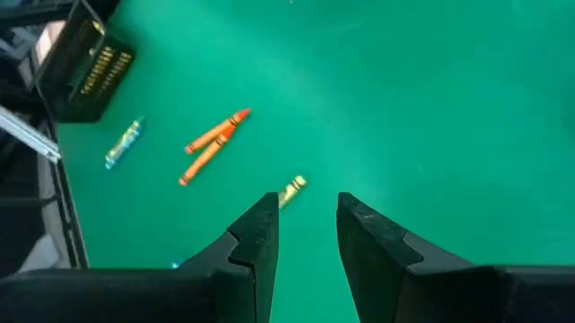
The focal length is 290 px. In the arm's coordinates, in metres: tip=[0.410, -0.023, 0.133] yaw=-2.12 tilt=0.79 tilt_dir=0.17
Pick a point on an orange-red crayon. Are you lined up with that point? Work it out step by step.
Orange-red crayon: at (232, 121)
Spot straight below the gripper: (395, 214)
Offset right in the picture: about -0.149 m
Offset up in the picture: about 0.093 m
Picture right, in the arm's axes = (cos(yaw), sin(yaw)) = (cos(-2.12), sin(-2.12)) = (-0.522, -0.853)
Picture up, in the arm's axes = (-sin(yaw), cos(yaw)) = (0.853, -0.522)
Move = offset right * picture right + offset up * picture up = -0.149 * (-0.522, -0.853) + 0.093 * (0.853, -0.522) = (0.157, 0.079) m
Target = tip + move = (0.410, -0.023) + (0.157, 0.079) = (0.567, 0.056) m
Distance to move = sqrt(0.157^2 + 0.079^2) = 0.176 m
Lined up (within 0.02 m)? 0.176 >= 0.02, so no
